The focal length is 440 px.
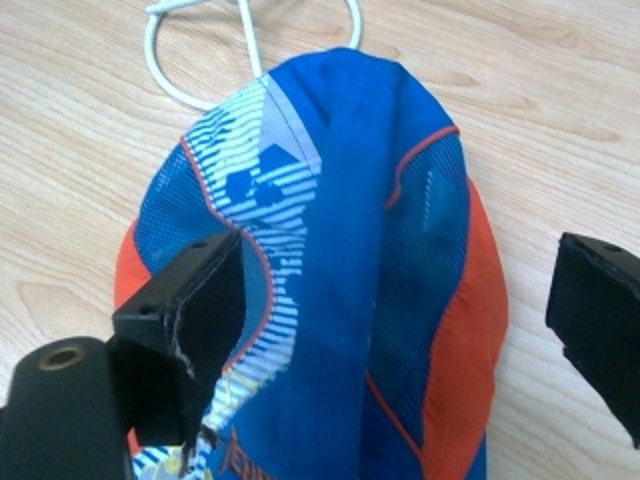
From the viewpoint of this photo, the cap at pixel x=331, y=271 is twelve centimetres away.
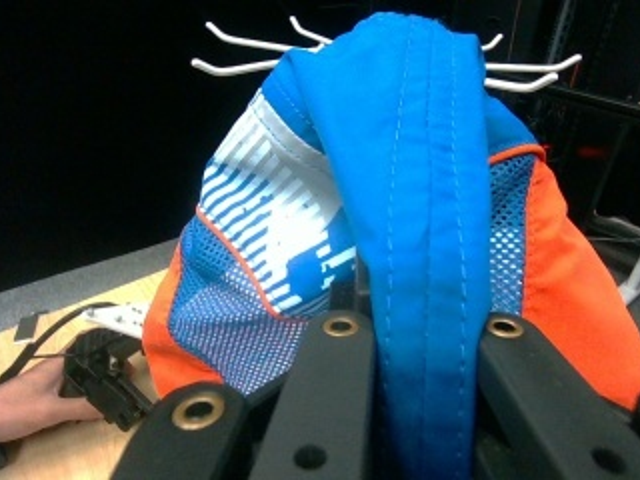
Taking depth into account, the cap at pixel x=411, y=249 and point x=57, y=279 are one hundred eighty-eight centimetres apart.
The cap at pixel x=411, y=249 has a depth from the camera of eight centimetres.
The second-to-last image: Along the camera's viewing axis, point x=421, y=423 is fourteen centimetres out.
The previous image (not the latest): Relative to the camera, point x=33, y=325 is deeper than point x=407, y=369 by seven centimetres.
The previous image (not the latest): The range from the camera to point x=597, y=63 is twenty-five centimetres.
